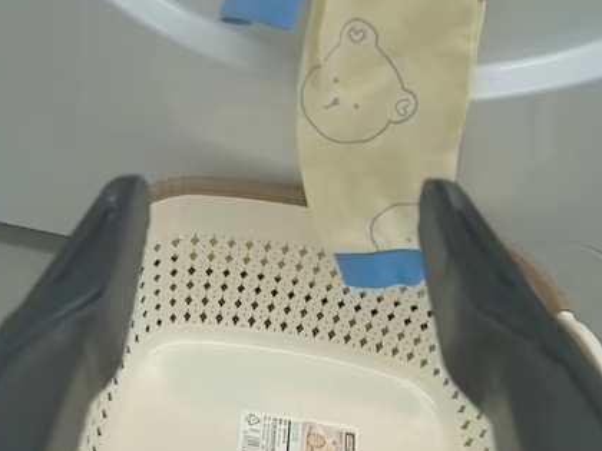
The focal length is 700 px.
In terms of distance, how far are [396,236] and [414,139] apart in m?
0.070

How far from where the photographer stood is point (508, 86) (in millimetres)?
386

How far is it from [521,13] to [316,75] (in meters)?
0.115

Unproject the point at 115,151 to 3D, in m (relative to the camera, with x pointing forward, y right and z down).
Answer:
(0.457, -0.123, -0.050)

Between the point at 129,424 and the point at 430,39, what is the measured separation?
0.323 metres

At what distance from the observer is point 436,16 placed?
1.182 ft

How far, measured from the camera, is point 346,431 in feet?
1.691

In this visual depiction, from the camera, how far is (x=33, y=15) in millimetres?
379

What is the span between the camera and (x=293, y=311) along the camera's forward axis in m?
0.531

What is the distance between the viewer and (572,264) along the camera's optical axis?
494 mm

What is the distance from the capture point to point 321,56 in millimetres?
368

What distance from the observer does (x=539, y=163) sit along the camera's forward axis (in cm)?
42.3

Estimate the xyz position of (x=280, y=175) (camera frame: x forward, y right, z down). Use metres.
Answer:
(0.454, -0.014, -0.034)

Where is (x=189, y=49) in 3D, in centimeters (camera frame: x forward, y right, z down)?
(38.5, -6.3, -10.0)

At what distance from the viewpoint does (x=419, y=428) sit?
0.527 metres

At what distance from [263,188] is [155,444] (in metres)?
0.188

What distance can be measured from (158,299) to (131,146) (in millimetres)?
118

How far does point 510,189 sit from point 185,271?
22.6cm
